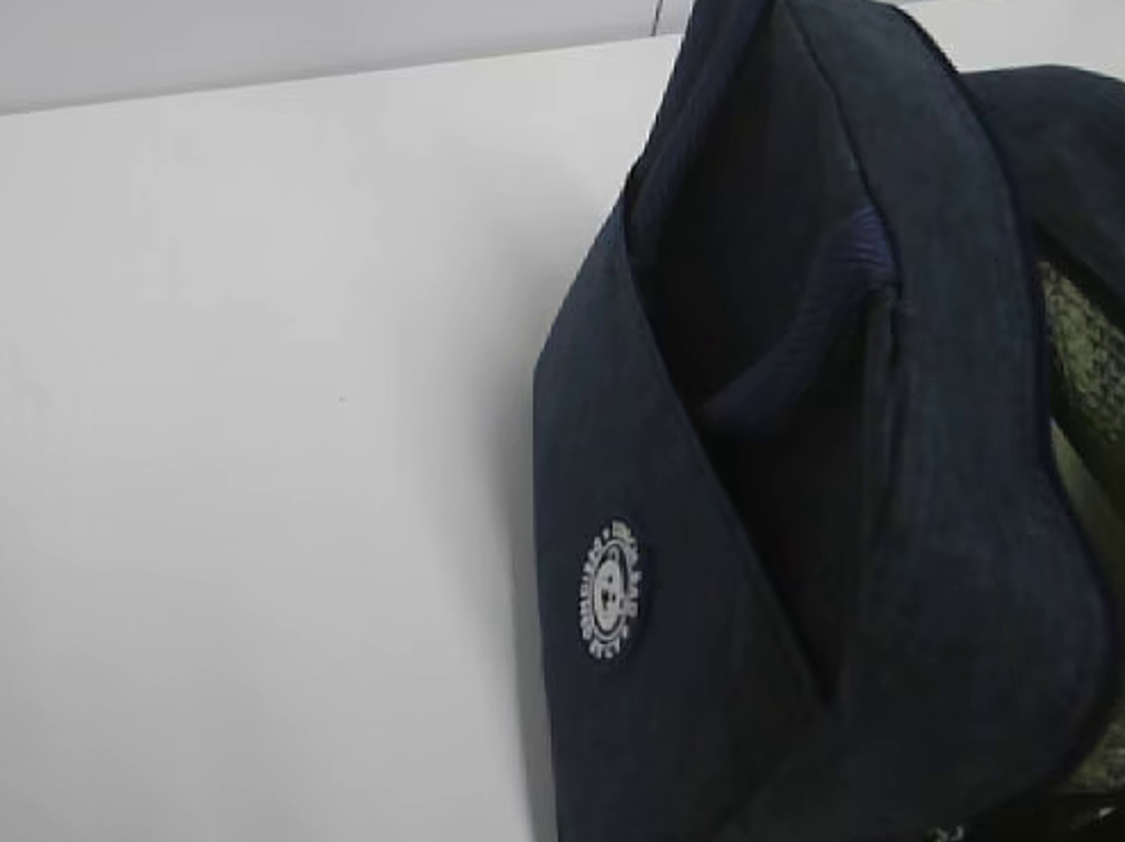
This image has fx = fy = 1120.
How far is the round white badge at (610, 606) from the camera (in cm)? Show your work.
Actual size ≈ 3.3 cm
Opposite edges: (610, 524), (610, 658)
Size in pixels = 658 - 524 = 134 px
Depth = focal length * actual size / size in pixels = 1120 * 3.3 / 134 = 27.6 cm
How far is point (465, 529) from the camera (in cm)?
36.9
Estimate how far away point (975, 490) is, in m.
0.200
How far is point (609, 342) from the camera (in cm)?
31.2
